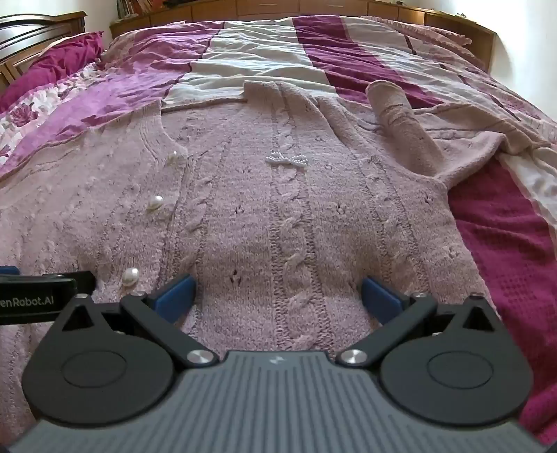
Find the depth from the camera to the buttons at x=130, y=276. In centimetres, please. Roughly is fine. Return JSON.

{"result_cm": 14}

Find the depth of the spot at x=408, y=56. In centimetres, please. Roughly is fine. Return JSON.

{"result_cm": 60}

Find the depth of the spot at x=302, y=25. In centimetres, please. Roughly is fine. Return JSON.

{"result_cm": 79}

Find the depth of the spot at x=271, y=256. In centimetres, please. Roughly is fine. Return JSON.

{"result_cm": 15}

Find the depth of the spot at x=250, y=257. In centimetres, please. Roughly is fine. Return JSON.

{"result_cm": 15}

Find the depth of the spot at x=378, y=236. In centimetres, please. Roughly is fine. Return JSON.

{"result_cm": 16}

